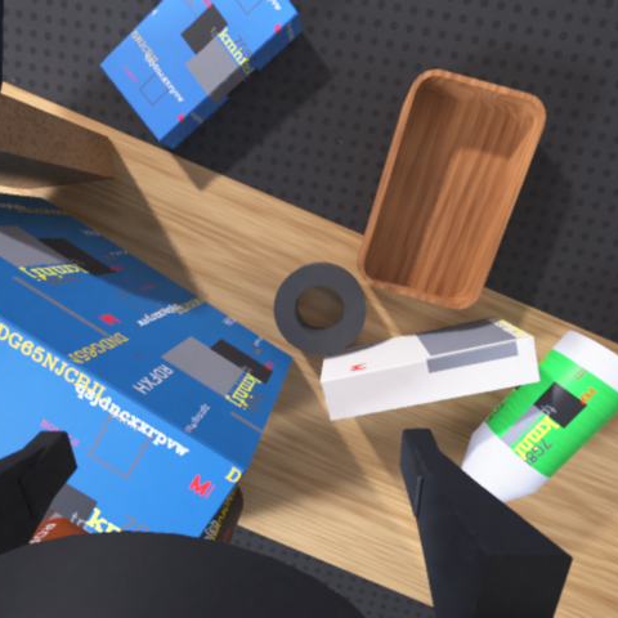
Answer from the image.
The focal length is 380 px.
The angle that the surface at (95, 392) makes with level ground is 0°.
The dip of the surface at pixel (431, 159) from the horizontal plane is 0°.
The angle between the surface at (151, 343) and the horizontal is 90°.
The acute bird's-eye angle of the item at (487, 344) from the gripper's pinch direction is 13°.
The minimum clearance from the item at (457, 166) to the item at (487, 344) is 1.7 cm.
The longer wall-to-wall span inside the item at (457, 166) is 11.5 cm.
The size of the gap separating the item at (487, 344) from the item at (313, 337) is 0.4 cm.
